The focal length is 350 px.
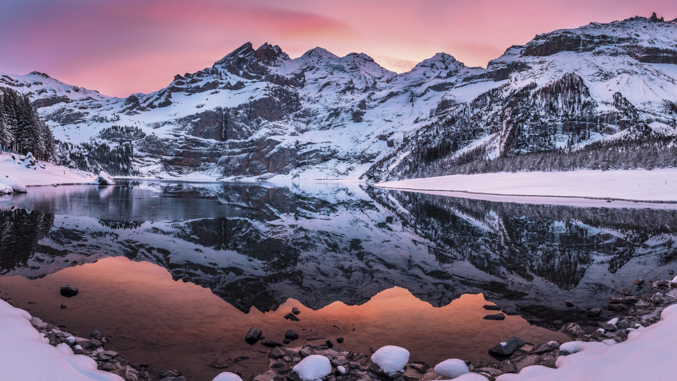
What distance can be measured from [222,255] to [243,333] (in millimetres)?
9263

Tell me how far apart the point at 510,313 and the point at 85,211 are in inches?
1351

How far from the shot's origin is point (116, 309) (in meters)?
10.1

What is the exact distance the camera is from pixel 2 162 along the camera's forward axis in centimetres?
6501

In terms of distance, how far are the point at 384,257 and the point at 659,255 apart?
1241 centimetres

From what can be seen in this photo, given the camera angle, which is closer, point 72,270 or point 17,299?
point 17,299

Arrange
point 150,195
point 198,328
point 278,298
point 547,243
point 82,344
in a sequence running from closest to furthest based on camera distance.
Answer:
point 82,344 < point 198,328 < point 278,298 < point 547,243 < point 150,195

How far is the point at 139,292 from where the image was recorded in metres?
11.6

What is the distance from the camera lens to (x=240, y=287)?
1267 centimetres

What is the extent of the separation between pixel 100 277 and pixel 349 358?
10.2 m

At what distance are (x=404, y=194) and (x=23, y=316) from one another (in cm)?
7263

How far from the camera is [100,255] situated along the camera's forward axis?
16.1 m

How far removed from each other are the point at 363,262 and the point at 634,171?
3484 inches

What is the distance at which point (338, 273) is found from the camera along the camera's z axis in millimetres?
14843

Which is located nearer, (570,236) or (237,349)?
(237,349)

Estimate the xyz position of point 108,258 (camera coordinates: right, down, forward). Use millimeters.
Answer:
(-9853, 2858, 15780)

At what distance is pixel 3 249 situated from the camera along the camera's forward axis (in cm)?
1564

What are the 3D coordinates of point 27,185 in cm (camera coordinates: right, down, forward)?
(-4623, -86, 5475)

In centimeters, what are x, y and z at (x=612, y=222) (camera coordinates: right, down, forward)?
(2075, 236, 2594)

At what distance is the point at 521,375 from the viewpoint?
6022 mm

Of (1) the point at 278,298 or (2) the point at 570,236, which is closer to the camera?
(1) the point at 278,298

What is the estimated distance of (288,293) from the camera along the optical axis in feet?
40.1

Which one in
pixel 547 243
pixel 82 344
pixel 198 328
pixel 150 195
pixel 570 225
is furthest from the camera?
pixel 150 195
